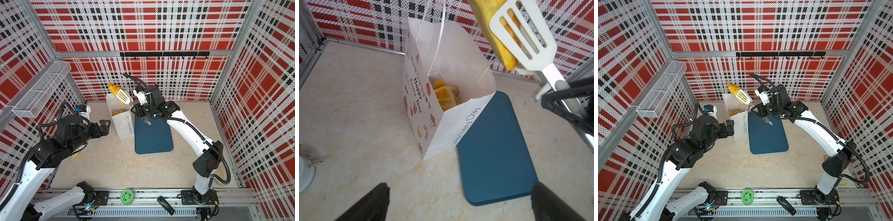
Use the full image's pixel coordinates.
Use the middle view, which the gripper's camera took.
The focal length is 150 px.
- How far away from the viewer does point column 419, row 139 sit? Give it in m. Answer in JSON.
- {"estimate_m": 0.398}
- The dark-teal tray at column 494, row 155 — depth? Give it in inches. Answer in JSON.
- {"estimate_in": 19.2}
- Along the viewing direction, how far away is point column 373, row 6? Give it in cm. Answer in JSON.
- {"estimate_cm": 51.4}
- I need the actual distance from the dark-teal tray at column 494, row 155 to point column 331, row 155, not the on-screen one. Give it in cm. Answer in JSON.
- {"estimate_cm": 46.3}
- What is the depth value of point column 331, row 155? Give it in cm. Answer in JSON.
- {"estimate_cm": 40.4}
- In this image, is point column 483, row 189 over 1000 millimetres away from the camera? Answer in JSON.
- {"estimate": false}
